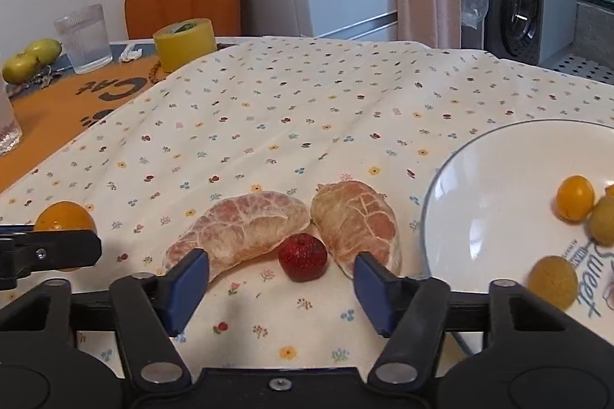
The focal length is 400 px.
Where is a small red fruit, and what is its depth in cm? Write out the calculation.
Position in the image: (303, 257)
Edge pixels: (292, 235), (314, 279)
Size in the image = sqrt((314 - 292)^2 + (279 - 235)^2) = 49 px
Physical size ≈ 2.6 cm
Depth = focal length * physical size / size in the image = 400 * 2.6 / 49 = 21.2 cm
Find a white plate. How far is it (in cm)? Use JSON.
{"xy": [483, 194], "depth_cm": 20.2}
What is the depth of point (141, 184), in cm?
29.6
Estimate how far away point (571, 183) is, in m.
0.184
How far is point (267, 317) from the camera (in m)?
0.187
